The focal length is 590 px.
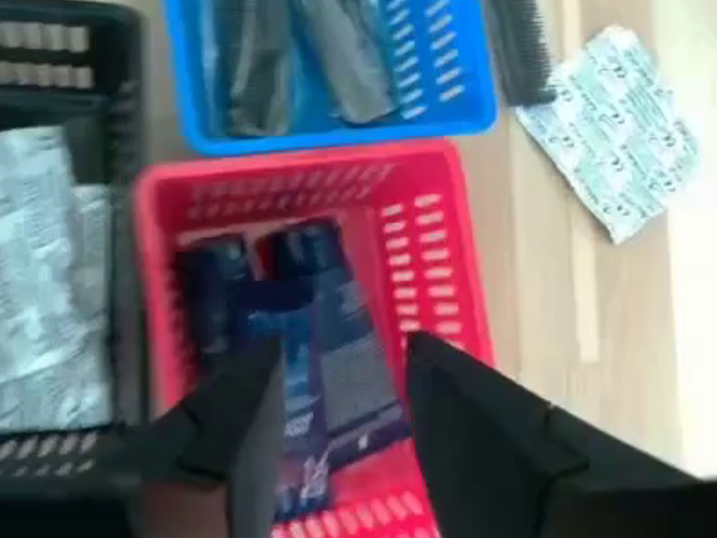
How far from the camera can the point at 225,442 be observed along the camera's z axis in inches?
2.53

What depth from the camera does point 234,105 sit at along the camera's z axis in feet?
0.76

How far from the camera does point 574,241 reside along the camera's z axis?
11.88 inches

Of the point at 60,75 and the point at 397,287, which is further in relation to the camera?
the point at 397,287

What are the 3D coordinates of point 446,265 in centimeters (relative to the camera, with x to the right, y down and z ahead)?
(3.2, -0.1, 22.4)

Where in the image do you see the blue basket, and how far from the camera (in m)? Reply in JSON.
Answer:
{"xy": [426, 42], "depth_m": 0.242}

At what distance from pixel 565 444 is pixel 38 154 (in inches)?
8.21

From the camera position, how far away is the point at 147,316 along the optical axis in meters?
0.18

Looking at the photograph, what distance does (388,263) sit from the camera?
255 millimetres

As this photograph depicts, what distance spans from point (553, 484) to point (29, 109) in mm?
222

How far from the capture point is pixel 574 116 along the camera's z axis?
0.999 feet

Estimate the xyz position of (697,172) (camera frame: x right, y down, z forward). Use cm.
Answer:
(18.0, -5.2, 33.3)

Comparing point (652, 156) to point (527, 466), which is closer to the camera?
point (527, 466)

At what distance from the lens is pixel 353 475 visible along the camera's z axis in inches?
9.74

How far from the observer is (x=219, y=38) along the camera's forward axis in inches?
9.22

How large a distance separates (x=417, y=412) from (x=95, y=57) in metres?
0.17

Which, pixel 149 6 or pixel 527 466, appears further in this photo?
pixel 149 6

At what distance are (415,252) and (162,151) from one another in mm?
110
